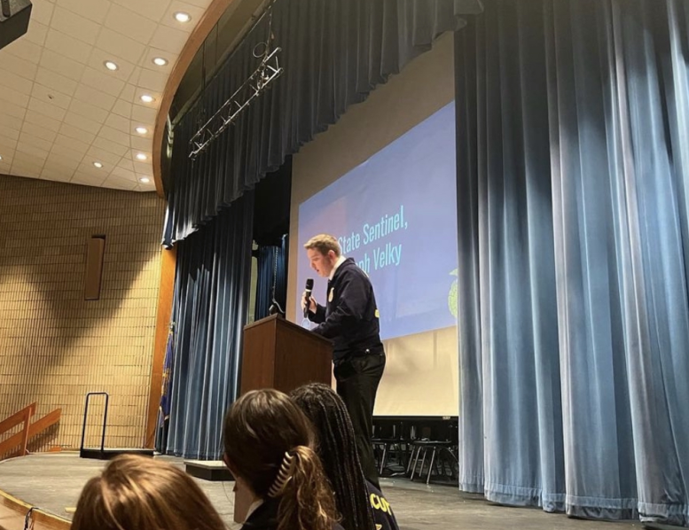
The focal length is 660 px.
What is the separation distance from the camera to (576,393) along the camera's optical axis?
10.6ft

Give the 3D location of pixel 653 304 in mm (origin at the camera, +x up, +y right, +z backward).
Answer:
(-182, 1422, -2990)

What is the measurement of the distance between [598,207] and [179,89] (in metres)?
6.38

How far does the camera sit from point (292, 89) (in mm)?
5681

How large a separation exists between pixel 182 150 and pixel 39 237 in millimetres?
3051

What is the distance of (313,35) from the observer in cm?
545

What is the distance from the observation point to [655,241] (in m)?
3.04

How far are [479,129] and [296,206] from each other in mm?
3472

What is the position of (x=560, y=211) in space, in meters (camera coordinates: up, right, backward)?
(0.29, 1.17, -3.53)

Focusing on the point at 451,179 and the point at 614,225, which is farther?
the point at 451,179

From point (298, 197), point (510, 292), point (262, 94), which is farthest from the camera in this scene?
point (298, 197)

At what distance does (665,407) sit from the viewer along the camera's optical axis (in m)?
2.86

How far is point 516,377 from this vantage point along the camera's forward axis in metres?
3.72

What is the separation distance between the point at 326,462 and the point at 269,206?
7560 mm

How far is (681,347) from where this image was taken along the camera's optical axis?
2.83 meters

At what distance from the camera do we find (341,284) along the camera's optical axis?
277cm

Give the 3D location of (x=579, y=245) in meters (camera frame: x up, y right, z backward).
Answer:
(0.10, 1.24, -3.45)

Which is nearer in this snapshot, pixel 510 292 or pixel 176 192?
pixel 510 292

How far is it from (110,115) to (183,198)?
1.42 meters

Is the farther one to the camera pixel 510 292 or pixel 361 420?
pixel 510 292

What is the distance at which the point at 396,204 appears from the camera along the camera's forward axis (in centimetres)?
538

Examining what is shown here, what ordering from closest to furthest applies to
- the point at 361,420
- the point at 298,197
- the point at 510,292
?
the point at 361,420 → the point at 510,292 → the point at 298,197

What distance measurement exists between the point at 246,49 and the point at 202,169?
1.75 metres
